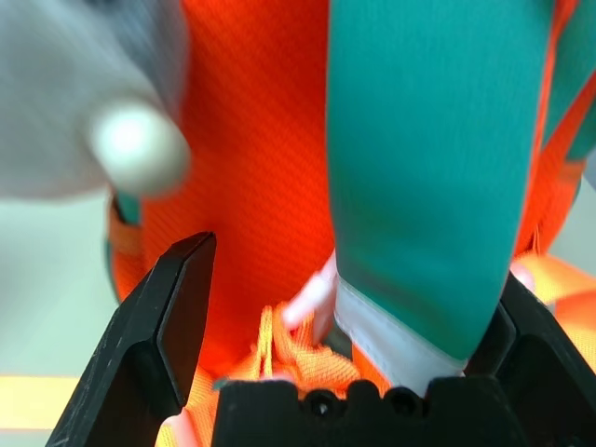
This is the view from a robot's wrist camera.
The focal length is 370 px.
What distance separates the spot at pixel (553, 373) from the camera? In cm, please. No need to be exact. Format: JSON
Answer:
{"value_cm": 7}
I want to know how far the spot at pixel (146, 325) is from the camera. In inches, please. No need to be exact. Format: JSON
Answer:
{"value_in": 3}
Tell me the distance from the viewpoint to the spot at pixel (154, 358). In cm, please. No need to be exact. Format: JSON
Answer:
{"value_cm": 7}
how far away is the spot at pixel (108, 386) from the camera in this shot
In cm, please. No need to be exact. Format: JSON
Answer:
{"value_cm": 6}
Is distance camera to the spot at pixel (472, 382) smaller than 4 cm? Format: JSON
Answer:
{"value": false}
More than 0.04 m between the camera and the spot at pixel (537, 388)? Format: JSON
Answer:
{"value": true}
